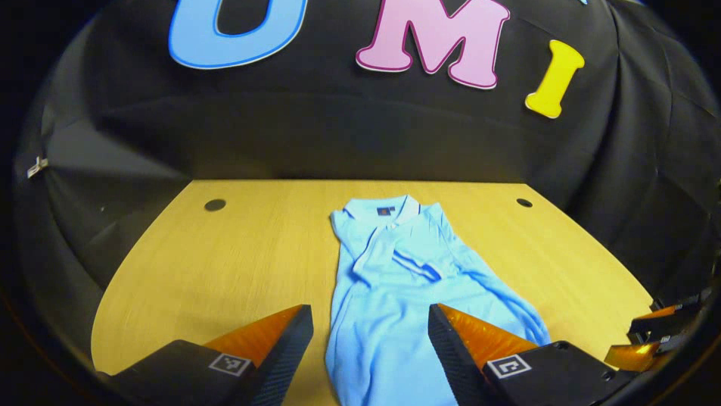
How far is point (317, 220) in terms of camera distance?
46.9 centimetres

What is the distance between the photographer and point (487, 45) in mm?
369

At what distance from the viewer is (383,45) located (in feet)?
1.220

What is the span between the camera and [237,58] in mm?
340

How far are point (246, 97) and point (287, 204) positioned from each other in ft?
0.912

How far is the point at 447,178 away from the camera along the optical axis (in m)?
0.657

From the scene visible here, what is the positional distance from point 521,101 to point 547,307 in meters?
0.552

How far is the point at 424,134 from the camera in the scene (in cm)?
54.2

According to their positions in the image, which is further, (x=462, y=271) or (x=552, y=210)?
(x=552, y=210)

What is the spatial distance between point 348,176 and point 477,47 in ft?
1.570

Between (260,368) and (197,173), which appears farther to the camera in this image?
(197,173)

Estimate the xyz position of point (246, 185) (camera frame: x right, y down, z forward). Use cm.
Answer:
(-29.5, -5.2, 57.6)

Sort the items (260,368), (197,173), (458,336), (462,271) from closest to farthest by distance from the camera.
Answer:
(260,368) → (458,336) → (462,271) → (197,173)

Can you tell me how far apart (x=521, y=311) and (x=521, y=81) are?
584mm

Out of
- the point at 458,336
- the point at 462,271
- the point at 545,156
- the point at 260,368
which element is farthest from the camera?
the point at 545,156

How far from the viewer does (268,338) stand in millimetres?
98

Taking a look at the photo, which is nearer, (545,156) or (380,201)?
(380,201)

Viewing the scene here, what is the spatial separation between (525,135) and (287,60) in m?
0.651

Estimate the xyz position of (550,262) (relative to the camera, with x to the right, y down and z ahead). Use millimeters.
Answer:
(390, 141, 374)

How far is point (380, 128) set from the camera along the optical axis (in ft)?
1.709

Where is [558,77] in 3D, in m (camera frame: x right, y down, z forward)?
(0.549, -0.404, 0.416)

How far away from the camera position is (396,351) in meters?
0.234

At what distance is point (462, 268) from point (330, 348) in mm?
241
